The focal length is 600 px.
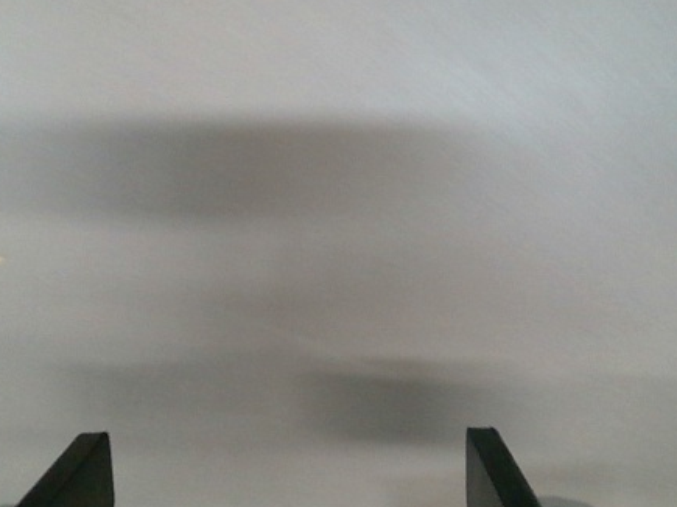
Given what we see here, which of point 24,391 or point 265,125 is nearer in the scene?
point 265,125

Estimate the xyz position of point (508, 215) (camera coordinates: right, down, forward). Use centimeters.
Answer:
(5.0, -1.1, 17.9)

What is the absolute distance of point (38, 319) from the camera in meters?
0.195

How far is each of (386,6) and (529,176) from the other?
0.210ft

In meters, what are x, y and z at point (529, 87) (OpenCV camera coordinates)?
(0.055, -0.047, 0.170)

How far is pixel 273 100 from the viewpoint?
0.576 feet

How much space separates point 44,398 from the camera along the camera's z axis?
20.1 centimetres

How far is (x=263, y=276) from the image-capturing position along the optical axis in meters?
0.187

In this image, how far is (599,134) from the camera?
172 mm

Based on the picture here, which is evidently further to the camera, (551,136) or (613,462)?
(613,462)

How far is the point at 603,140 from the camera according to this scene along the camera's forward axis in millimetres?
172

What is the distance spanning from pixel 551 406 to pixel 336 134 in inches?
4.22

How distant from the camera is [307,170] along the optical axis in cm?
17.9

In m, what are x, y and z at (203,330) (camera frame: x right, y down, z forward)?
(-0.043, 0.024, 0.192)

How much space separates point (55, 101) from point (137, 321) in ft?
0.238

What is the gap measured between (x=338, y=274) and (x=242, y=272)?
1.18 inches

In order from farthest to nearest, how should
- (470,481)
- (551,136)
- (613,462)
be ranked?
(613,462) > (551,136) > (470,481)

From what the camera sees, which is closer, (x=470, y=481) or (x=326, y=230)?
(x=470, y=481)

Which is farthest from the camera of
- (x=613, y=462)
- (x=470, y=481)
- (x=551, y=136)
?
(x=613, y=462)

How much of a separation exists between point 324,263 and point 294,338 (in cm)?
2.6

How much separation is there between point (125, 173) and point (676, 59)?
0.537 ft

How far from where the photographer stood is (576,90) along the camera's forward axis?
0.170 m

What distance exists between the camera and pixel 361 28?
6.68 inches
